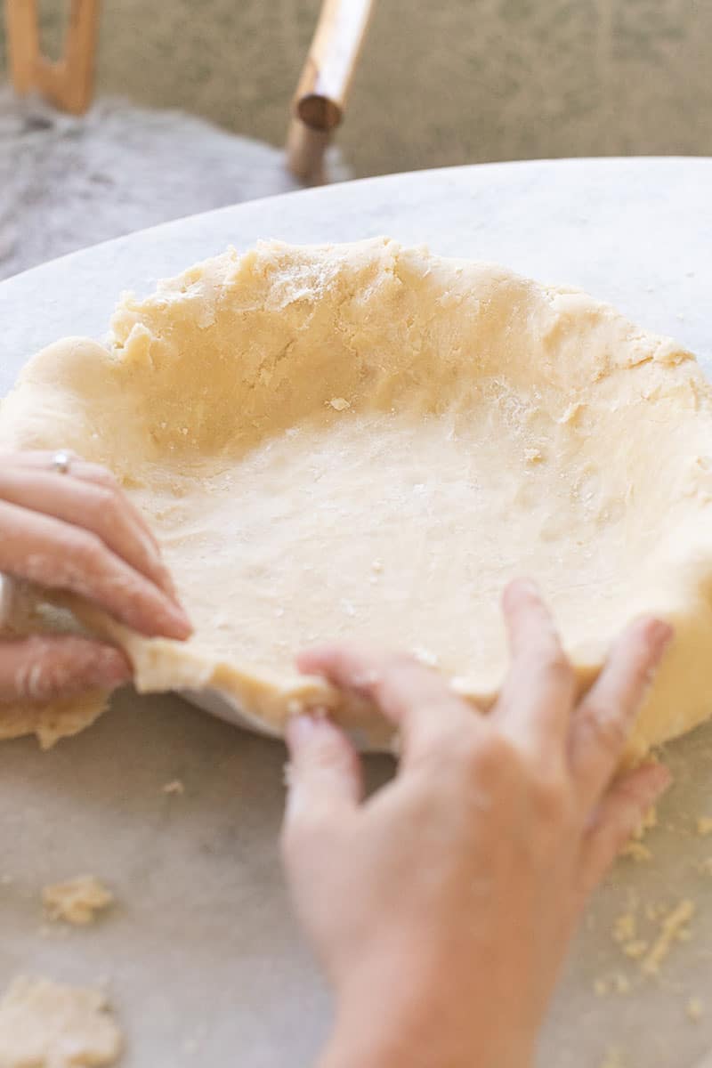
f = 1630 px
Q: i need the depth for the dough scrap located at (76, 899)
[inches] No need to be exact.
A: Around 21 in.
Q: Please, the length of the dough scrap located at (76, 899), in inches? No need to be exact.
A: 1 in.
